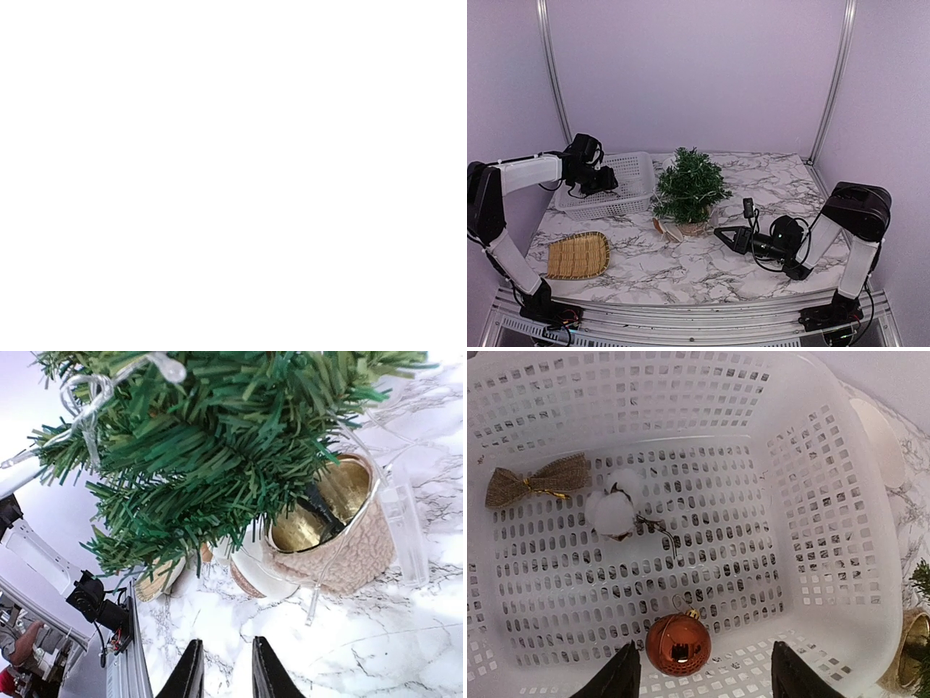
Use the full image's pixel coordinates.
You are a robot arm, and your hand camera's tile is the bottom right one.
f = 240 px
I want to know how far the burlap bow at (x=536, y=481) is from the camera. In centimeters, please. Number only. 16.6
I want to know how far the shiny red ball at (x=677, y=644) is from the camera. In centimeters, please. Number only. 15.4
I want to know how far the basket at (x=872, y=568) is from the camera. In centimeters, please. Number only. 15.0
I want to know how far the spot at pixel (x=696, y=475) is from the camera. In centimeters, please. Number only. 21.8
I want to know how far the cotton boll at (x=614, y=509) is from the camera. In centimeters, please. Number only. 15.9
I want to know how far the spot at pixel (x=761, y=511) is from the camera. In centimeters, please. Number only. 23.2
